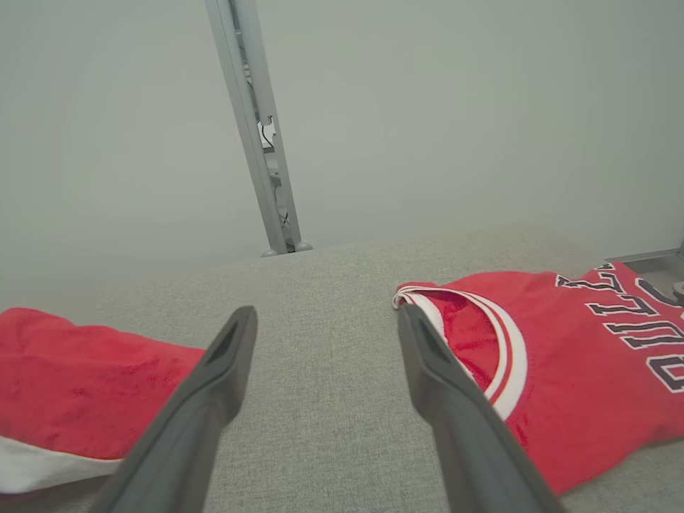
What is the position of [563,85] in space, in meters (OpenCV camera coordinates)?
(0.404, -0.311, 0.678)

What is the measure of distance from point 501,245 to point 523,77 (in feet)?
1.366

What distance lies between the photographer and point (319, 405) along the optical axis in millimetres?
235

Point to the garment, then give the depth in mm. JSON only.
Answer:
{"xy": [45, 378], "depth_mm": 185}

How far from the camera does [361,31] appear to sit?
2.010 feet

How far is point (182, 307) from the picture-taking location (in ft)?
1.197

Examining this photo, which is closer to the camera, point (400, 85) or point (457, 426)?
point (457, 426)

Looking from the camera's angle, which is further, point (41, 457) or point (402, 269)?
point (402, 269)

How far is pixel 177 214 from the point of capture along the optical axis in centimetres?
70.3

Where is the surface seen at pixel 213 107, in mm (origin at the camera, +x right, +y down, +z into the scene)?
(-229, -264, 634)

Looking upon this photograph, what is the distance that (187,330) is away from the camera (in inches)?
12.79

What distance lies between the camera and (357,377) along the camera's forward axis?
25.3 cm

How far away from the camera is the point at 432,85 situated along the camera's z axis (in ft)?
2.164

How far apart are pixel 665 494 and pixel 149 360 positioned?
0.289 m

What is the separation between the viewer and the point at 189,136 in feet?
2.122

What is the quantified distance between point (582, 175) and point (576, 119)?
0.120 meters

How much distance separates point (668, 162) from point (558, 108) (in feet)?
0.966

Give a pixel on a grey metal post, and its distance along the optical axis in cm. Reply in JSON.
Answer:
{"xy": [256, 142], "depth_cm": 67.3}

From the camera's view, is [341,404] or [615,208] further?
[615,208]
